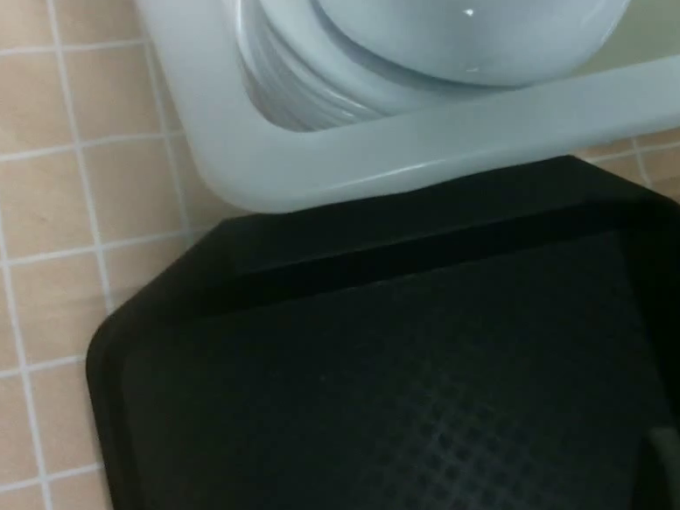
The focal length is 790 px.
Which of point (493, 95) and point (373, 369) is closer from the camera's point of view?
point (493, 95)

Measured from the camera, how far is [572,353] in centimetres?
38.0

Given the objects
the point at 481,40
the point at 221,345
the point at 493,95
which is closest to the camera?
the point at 493,95

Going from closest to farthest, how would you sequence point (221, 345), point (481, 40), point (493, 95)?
point (493, 95), point (481, 40), point (221, 345)

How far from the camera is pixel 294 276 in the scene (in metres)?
0.35

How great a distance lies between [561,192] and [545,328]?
6.8 cm

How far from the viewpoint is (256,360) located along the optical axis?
36.2cm

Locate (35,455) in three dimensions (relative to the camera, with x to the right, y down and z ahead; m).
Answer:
(-0.127, 0.085, 0.348)

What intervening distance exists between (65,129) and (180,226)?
0.07 metres

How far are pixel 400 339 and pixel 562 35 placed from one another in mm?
153

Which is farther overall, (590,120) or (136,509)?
(136,509)

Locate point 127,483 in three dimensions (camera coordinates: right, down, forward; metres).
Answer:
(-0.090, 0.097, 0.346)

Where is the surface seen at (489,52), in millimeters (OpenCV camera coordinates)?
(57, -77, 300)

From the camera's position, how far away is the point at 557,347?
380 millimetres

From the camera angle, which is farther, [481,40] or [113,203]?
[113,203]

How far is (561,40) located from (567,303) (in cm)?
13.5

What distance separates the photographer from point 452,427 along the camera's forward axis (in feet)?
1.20

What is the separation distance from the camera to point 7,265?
0.36 metres

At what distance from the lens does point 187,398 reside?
14.02 inches

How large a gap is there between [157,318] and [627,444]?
0.23 meters

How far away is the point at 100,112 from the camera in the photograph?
1.245ft

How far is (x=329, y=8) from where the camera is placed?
1.010 ft

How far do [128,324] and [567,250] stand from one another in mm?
211
